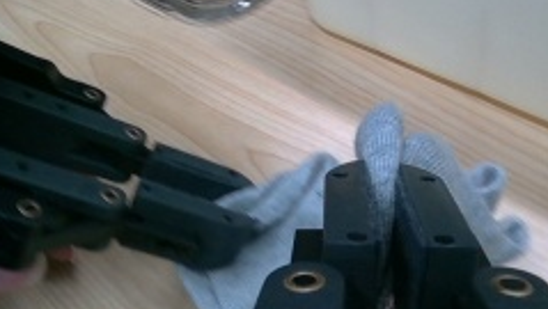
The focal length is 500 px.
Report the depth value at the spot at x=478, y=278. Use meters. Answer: 0.065m
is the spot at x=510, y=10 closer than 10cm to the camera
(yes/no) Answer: no
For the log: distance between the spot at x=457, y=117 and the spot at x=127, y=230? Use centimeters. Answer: 14.1cm
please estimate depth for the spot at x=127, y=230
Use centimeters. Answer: 15.6cm
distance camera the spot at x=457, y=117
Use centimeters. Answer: 21.1cm
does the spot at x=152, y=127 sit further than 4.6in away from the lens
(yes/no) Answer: yes
